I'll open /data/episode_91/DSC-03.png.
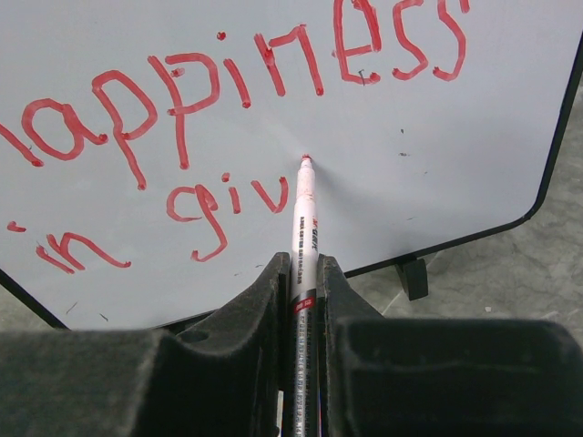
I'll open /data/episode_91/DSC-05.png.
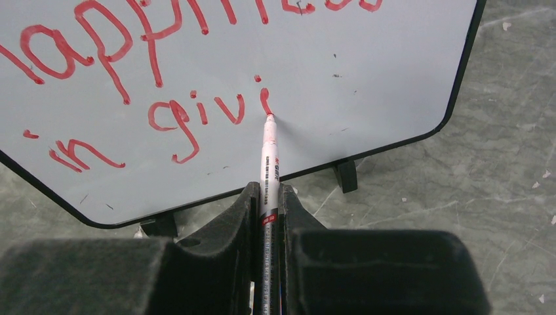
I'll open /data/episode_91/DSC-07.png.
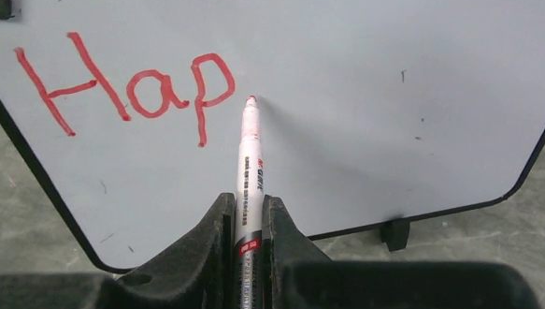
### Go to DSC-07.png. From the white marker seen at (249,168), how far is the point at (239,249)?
3.7 cm

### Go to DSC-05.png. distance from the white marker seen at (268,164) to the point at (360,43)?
8.9 cm

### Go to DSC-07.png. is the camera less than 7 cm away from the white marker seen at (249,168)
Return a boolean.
false

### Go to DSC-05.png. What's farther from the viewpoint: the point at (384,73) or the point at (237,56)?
the point at (384,73)

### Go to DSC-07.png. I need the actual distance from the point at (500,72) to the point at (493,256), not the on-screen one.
16.8 cm

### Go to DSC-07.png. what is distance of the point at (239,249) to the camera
12.5 cm

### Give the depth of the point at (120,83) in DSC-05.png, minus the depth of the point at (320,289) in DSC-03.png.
3.3 cm

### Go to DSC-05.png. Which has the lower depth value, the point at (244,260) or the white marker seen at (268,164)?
the point at (244,260)

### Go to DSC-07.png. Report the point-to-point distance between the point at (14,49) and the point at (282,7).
11.3 cm

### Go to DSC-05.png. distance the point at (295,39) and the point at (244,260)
11.9 cm

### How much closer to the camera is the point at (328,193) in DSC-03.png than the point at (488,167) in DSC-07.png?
6.8 cm

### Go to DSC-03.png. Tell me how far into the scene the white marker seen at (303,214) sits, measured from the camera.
15.8 cm

